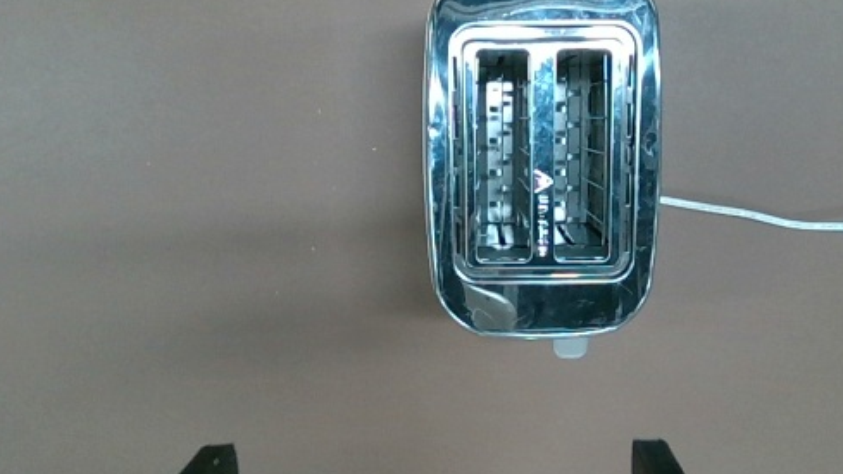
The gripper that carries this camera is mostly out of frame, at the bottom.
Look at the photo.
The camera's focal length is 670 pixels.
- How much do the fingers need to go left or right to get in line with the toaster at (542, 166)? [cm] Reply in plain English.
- Compared with the fingertips, the toaster at (542, 166) sits off to the side by 5.5 cm right.
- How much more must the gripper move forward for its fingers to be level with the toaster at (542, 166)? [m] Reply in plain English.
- The along-axis distance from the fingertips to the toaster at (542, 166) works out to 0.289 m.
